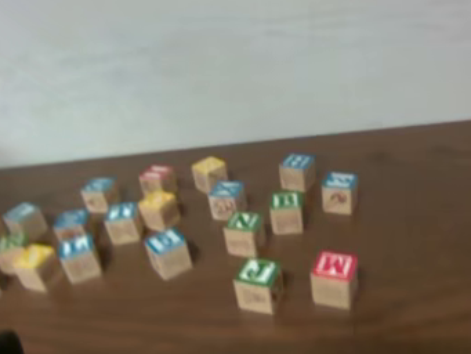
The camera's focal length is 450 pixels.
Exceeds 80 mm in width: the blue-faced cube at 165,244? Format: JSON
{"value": false}
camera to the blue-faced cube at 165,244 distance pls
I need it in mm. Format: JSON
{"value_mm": 400}
